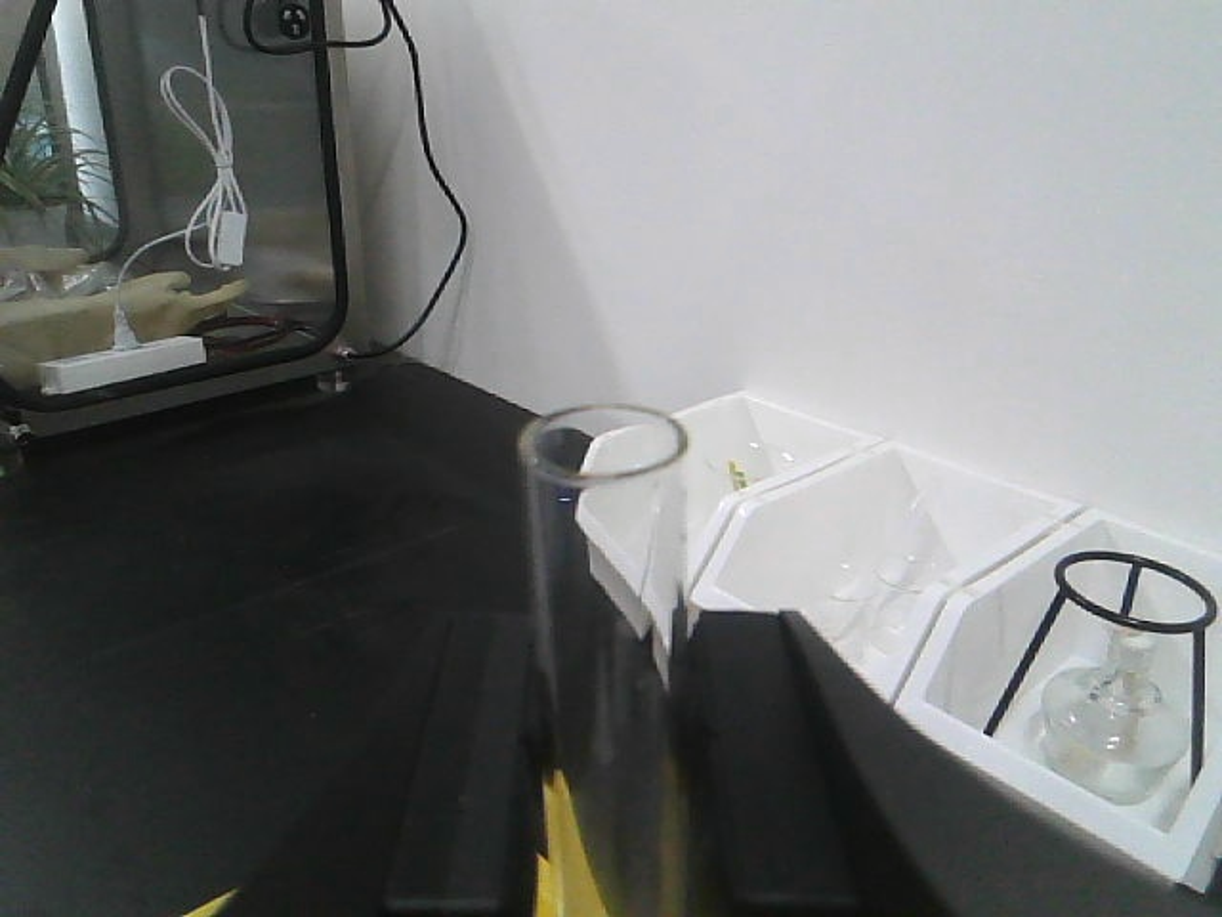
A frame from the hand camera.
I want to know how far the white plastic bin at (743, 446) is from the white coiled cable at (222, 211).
63.6 centimetres
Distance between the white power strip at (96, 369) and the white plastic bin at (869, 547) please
82.3 centimetres
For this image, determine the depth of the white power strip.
102.4 centimetres
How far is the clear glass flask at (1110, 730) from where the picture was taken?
54.9 centimetres
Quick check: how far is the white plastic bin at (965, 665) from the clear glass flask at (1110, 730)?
9.0 centimetres
